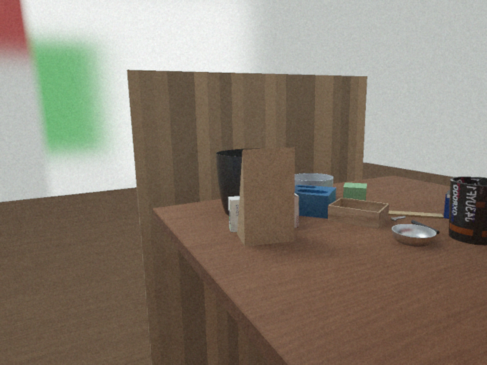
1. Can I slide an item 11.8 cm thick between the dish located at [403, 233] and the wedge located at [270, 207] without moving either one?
yes
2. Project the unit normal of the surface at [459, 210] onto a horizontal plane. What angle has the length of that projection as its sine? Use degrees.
87
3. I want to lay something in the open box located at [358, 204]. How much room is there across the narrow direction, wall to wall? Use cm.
7.9
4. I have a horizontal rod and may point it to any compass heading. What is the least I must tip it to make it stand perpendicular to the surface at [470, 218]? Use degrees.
4
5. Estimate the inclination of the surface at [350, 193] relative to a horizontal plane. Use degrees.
90
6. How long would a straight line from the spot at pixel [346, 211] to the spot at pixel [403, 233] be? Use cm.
12.5
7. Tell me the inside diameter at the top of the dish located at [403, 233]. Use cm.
7.3
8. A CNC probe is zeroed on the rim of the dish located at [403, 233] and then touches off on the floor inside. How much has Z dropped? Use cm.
2.0
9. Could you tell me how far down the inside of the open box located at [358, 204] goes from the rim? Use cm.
3.4
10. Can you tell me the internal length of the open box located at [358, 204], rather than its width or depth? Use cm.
10.7
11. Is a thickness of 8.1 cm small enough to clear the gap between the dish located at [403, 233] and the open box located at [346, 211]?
no
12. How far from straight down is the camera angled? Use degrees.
78
